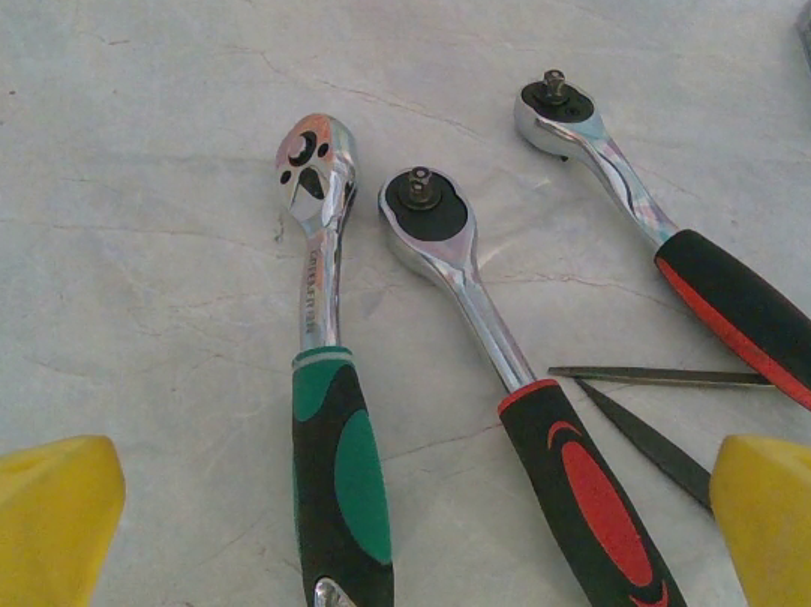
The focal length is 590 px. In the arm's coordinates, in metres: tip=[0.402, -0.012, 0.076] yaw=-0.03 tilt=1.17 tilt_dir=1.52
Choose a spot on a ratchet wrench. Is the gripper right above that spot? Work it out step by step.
Ratchet wrench: pixel (610, 553)
Going straight down, the gripper lands at: (403, 560)
Gap right in the image ≈ 0.042 m
Gap up in the image ≈ -0.003 m
Image right, in the arm's axes = (cos(yaw), sin(yaw)) = (cos(-0.03), sin(-0.03)) = (1.000, -0.030)
Image up, in the arm's axes = (-sin(yaw), cos(yaw)) = (0.030, 1.000)
Move = gap right × image right + gap up × image up = 0.042 × (1.000, -0.030) + (-0.003) × (0.030, 1.000) = (0.042, -0.004) m
New position = tip + move = (0.402, -0.012) + (0.042, -0.004) = (0.444, -0.016) m
Length of the move = √(0.042² + (-0.004)²) = 0.042 m
Lined up (within 0.02 m)? 0.042 ≥ 0.02, so no
